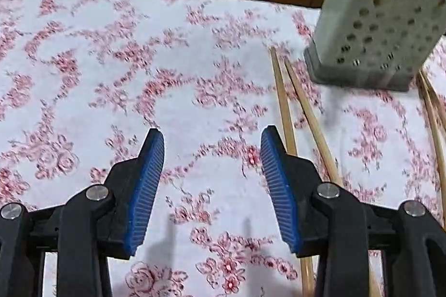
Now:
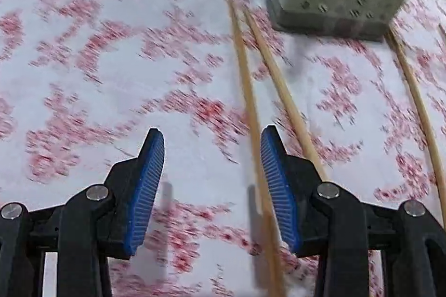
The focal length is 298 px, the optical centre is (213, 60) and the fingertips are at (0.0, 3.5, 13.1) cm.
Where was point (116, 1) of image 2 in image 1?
[168, 48]
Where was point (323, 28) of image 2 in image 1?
[356, 80]
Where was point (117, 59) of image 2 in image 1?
[172, 105]
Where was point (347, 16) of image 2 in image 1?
[378, 69]
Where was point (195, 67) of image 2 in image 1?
[243, 116]
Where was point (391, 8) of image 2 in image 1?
[418, 61]
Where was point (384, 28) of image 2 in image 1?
[410, 78]
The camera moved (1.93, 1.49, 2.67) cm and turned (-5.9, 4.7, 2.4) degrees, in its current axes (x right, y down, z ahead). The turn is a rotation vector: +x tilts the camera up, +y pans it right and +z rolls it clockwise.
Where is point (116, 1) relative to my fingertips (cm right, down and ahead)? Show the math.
In image 1: (168, 48)
Lens distortion: too large to triangulate
Depth by eye ≈ 25.6 cm
Right of the camera ≈ -8.8 cm
Down from the camera ≈ -5.4 cm
From the fingertips = (right, down, depth) - fingertips = (-8.8, -5.4, 25.6) - (0.0, 3.5, 13.1) = (-8.8, -8.9, 12.5) cm
Between the fingers? no
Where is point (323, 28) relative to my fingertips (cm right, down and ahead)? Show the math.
In image 1: (356, 80)
Lens distortion: too large to triangulate
Depth by eye ≈ 26.0 cm
Right of the camera ≈ 10.2 cm
Down from the camera ≈ -3.0 cm
From the fingertips = (right, down, depth) - fingertips = (10.2, -3.0, 26.0) - (0.0, 3.5, 13.1) = (10.2, -6.5, 12.9) cm
Between the fingers? no
